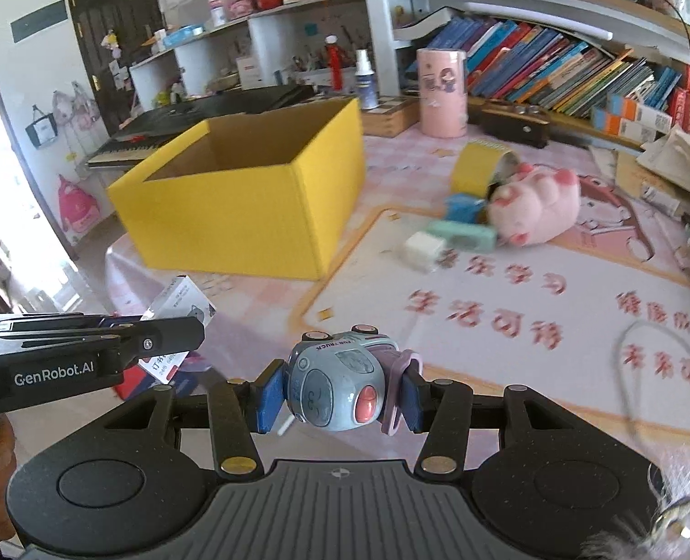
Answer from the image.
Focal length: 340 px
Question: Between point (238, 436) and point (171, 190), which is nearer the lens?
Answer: point (238, 436)

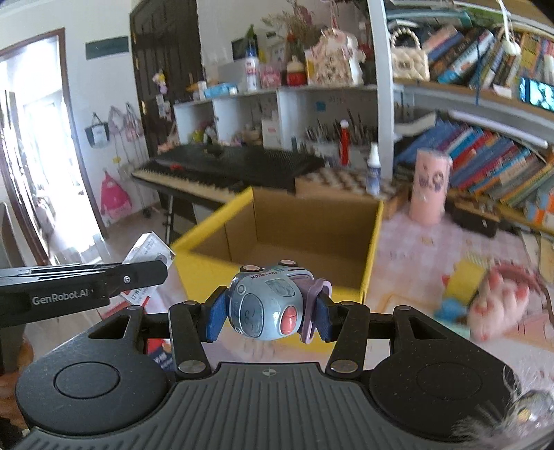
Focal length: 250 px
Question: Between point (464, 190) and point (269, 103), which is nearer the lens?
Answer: point (464, 190)

